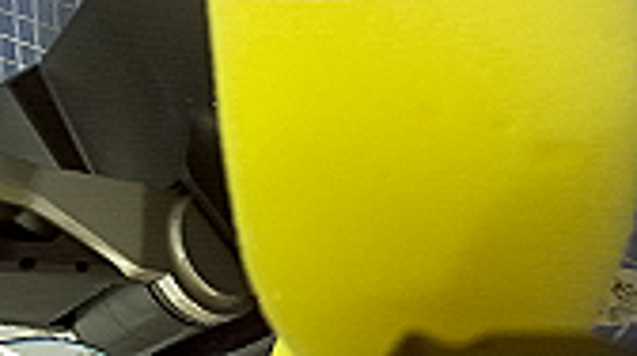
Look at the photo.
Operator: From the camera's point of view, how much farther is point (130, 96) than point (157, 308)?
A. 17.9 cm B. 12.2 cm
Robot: B
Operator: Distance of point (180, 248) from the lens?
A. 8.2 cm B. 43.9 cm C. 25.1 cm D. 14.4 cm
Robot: C
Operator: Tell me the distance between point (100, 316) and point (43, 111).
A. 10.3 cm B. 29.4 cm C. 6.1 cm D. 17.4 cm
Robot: B
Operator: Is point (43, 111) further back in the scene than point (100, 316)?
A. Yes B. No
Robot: A
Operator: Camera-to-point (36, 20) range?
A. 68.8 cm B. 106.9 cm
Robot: A
